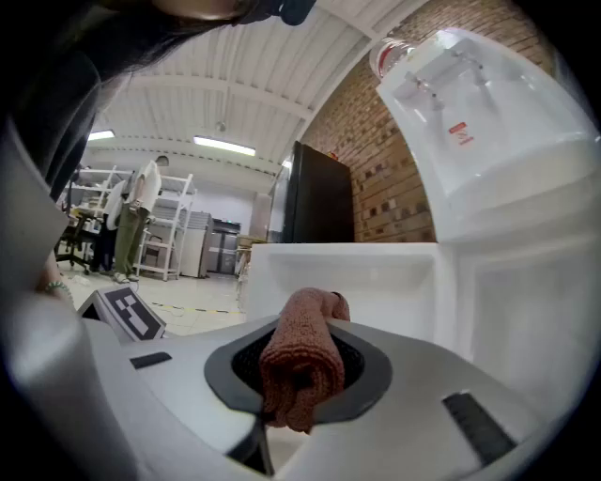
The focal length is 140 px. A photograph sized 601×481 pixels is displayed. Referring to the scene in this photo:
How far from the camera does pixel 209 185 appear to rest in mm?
3774

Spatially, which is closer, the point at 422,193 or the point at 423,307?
the point at 423,307

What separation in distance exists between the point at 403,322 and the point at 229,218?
14.627 ft

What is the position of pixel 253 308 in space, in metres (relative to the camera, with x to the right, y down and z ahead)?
(-0.076, 0.110, 0.206)

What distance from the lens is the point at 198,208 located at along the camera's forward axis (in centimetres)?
358.4

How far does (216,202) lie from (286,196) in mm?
4122

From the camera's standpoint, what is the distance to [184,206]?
2.275 m

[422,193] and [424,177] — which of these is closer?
[424,177]

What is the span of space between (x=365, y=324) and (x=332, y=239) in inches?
21.12

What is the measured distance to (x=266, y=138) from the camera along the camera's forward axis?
265.8 cm

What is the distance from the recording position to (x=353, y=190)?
2.819 feet

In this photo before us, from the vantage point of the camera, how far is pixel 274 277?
22.2 centimetres

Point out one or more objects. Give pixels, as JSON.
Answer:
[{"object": "rust-brown terry cloth", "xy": [302, 342]}]

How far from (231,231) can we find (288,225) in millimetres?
4038

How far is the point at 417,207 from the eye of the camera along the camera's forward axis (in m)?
0.483

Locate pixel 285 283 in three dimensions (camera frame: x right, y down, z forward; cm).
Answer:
(-2.5, 7.3, 23.0)

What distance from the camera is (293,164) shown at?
67.9cm
